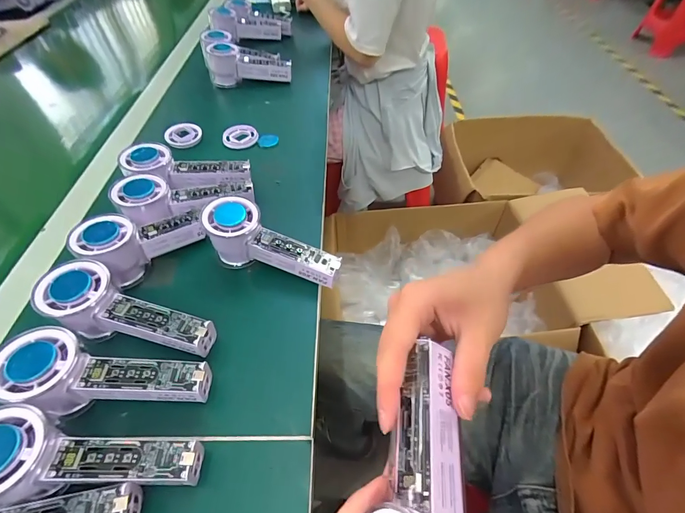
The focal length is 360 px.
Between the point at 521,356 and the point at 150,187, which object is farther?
the point at 521,356

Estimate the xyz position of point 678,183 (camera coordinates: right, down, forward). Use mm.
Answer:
(286, -62, 303)

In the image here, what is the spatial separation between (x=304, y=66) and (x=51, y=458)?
2.593ft

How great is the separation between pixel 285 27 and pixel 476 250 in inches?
30.25

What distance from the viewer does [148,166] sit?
418 millimetres

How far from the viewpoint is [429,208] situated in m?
1.010

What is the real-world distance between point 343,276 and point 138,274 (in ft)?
2.417

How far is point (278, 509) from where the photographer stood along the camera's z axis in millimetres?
262

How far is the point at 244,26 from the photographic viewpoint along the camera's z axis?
2.449ft

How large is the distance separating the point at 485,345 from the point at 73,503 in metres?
0.286

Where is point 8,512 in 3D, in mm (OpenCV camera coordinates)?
(-210, 161, 223)

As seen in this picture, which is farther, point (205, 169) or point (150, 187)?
point (205, 169)

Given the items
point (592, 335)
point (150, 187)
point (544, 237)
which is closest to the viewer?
point (544, 237)

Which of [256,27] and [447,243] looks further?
[447,243]

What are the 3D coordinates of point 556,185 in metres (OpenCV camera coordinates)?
(0.880, -0.291, 1.459)

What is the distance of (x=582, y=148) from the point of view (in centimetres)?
138.3

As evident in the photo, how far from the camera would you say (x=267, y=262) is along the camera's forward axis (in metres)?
0.375

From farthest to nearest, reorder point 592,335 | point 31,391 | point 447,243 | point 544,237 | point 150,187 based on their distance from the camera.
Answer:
1. point 447,243
2. point 592,335
3. point 150,187
4. point 544,237
5. point 31,391

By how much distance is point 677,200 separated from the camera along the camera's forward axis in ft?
0.986

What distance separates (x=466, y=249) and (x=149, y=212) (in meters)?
0.868

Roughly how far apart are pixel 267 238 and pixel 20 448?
0.236 metres

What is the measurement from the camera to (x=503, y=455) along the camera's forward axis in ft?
1.416

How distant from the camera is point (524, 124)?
135.9 centimetres
